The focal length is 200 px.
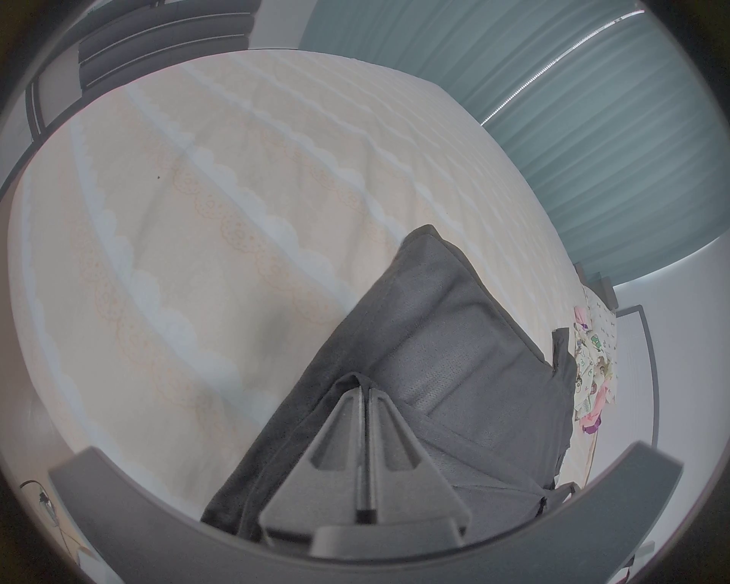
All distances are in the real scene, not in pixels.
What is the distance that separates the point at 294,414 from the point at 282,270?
0.250 ft

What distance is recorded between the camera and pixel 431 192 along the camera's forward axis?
0.670ft

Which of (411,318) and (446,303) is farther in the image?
(446,303)

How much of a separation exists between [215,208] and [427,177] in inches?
8.73

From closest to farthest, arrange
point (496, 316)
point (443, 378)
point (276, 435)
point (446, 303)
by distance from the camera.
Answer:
point (276, 435), point (443, 378), point (446, 303), point (496, 316)

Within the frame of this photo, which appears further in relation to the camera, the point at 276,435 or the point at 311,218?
the point at 311,218

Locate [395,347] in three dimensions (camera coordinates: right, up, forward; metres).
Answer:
(0.020, -0.036, 0.124)

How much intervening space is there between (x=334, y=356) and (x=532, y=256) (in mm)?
463

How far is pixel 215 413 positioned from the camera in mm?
68

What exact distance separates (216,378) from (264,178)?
0.406 feet

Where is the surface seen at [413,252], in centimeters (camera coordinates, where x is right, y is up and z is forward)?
(3.7, 3.1, 14.8)

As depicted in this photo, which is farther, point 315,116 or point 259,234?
point 315,116

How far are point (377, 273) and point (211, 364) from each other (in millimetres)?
111

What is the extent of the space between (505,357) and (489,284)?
0.279ft

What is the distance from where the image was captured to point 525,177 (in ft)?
3.35

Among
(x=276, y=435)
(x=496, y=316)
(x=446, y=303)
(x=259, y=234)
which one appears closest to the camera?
(x=276, y=435)

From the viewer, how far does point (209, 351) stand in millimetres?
75

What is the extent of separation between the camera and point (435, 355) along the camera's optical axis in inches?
5.35

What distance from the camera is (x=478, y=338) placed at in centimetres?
16.2

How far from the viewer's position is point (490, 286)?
20.9cm

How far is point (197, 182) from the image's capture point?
0.09m

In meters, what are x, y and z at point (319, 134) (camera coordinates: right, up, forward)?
(-0.043, 0.150, 0.154)

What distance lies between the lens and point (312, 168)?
0.14 meters
